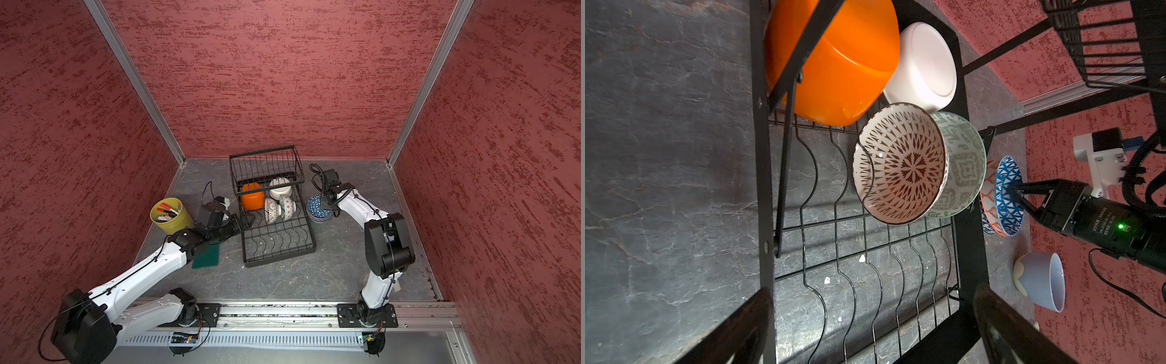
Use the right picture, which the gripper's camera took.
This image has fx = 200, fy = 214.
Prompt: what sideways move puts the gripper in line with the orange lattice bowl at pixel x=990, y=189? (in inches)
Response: My estimate is 6.7 inches right.

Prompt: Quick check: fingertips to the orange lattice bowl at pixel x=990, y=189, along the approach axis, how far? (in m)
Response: Around 0.191 meters to go.

